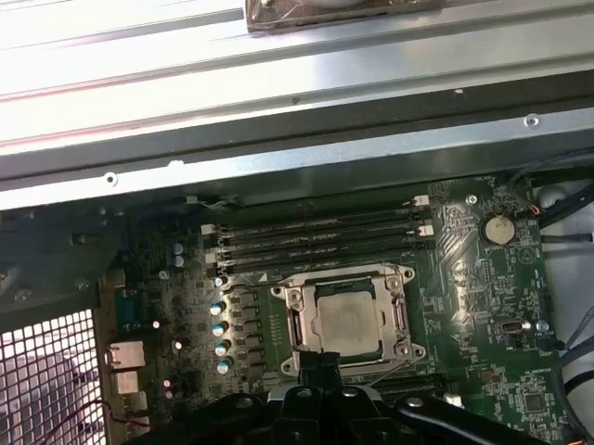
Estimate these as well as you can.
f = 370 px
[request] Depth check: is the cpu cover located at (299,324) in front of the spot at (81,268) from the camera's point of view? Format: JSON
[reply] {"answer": false}
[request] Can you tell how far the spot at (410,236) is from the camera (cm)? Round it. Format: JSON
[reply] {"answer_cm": 26}
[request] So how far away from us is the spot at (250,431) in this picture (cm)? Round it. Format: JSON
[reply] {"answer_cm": 10}
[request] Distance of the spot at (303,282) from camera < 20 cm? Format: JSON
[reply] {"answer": false}
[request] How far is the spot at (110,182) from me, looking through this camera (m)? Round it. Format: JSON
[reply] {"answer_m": 0.12}
